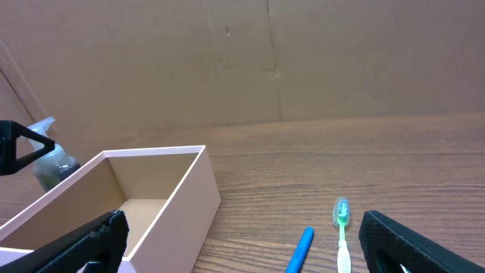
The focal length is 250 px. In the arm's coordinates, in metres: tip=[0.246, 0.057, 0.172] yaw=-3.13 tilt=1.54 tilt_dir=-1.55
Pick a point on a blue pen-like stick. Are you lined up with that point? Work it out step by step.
Blue pen-like stick: pixel (300, 258)
Going straight down, the gripper lands: below the image
Gap right in the image ≈ 0.035 m
Gap up in the image ≈ 0.112 m
Image right, in the arm's axes = (cos(yaw), sin(yaw)) = (cos(-3.13), sin(-3.13)) = (-1.000, -0.012)
Image up, in the arm's axes = (-sin(yaw), cos(yaw)) = (0.012, -1.000)
Move = gap right × image right + gap up × image up = 0.035 × (-1.000, -0.012) + 0.112 × (0.012, -1.000) = (-0.034, -0.112) m
New position = tip + move = (0.246, 0.057) + (-0.034, -0.112) = (0.212, -0.055) m
Distance to move = √((-0.034)² + (-0.112)²) = 0.117 m
Lined up (within 0.02 m)? 0.117 ≥ 0.02, so no
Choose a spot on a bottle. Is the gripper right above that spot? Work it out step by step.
Bottle: pixel (57, 164)
Going straight down, the gripper lands: below the image
Gap right in the image ≈ -0.316 m
Gap up in the image ≈ 0.260 m
Image right, in the arm's axes = (cos(yaw), sin(yaw)) = (cos(-3.13), sin(-3.13)) = (-1.000, -0.012)
Image up, in the arm's axes = (-sin(yaw), cos(yaw)) = (0.012, -1.000)
Move = gap right × image right + gap up × image up = -0.316 × (-1.000, -0.012) + 0.260 × (0.012, -1.000) = (0.319, -0.256) m
New position = tip + move = (0.246, 0.057) + (0.319, -0.256) = (0.565, -0.199) m
Distance to move = √(0.319² + (-0.256)²) = 0.409 m
Lined up (within 0.02 m)? 0.409 ≥ 0.02, so no
